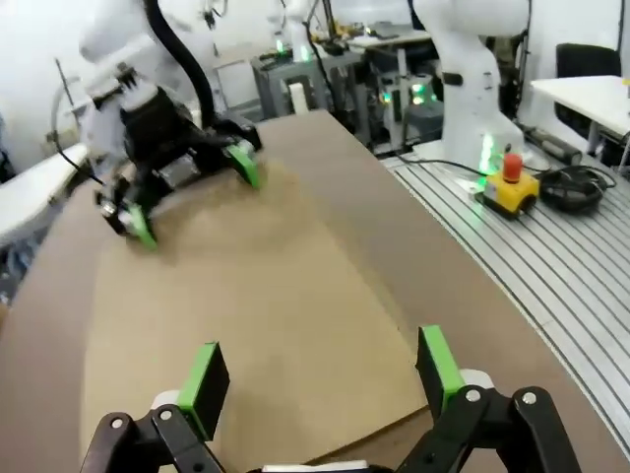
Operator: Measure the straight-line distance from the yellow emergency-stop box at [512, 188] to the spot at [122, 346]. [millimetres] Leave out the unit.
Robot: 601
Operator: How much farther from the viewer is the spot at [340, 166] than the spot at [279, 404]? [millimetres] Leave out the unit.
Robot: 373
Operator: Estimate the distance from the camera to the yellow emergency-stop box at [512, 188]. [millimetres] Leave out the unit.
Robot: 549
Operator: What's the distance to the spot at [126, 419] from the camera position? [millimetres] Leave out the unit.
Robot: 91
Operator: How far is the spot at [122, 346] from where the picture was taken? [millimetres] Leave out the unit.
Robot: 195
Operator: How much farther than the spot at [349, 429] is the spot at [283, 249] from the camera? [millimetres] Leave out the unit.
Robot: 92
